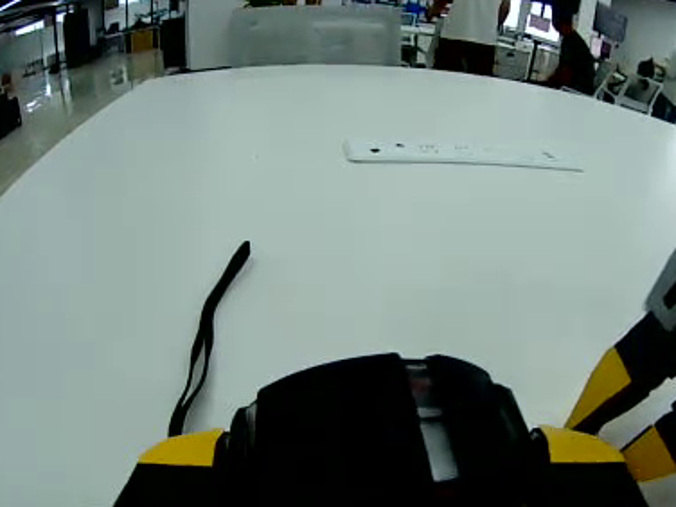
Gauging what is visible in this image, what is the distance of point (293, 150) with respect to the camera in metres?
0.39

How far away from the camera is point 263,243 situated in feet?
0.84

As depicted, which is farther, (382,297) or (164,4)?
(164,4)

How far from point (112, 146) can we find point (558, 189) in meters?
0.55

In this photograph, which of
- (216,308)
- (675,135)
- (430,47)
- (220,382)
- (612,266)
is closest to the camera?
(220,382)

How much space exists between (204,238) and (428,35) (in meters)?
3.07

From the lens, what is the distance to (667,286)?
0.11 metres

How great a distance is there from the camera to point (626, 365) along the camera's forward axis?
11.8cm

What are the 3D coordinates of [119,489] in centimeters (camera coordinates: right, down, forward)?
(-9.9, 9.8, 11.9)

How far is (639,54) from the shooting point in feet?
13.46

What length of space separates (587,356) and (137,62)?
19.948ft

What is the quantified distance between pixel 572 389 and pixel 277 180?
28.1 centimetres

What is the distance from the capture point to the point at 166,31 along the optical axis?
4657mm

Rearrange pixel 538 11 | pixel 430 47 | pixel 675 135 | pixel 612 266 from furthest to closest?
pixel 538 11 > pixel 430 47 > pixel 675 135 > pixel 612 266

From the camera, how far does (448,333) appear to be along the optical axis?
0.637 ft

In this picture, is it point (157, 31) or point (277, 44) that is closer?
point (277, 44)

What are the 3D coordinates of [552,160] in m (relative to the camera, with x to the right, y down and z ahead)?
(0.269, -0.122, 0.417)

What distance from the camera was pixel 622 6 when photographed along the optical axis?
420.3 centimetres

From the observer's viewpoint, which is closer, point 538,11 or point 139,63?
point 538,11

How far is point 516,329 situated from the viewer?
0.20 m

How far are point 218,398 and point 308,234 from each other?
136mm

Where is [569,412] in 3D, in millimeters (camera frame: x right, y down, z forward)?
(111, 79, 148)

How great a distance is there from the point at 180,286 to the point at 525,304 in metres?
0.21
